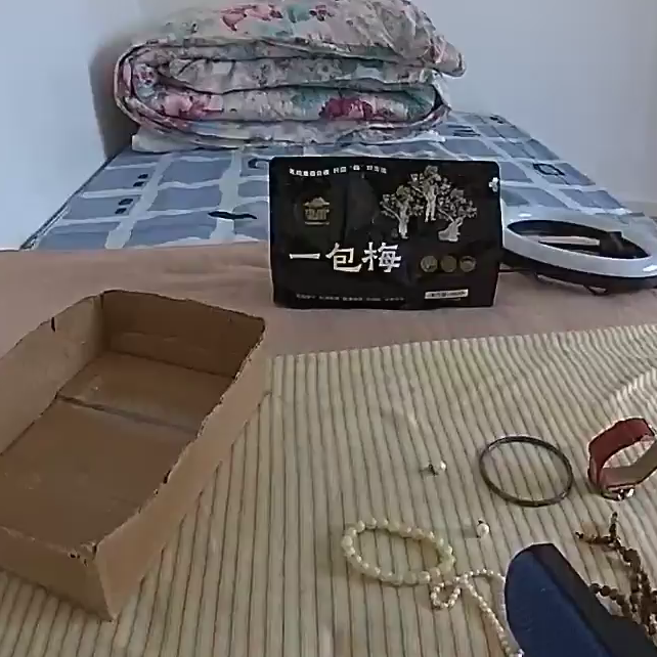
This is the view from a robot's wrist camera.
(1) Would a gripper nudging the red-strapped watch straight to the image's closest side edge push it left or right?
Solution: right
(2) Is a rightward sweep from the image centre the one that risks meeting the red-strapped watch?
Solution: yes
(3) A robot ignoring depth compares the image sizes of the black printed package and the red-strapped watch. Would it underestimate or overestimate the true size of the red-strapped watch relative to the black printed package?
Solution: overestimate
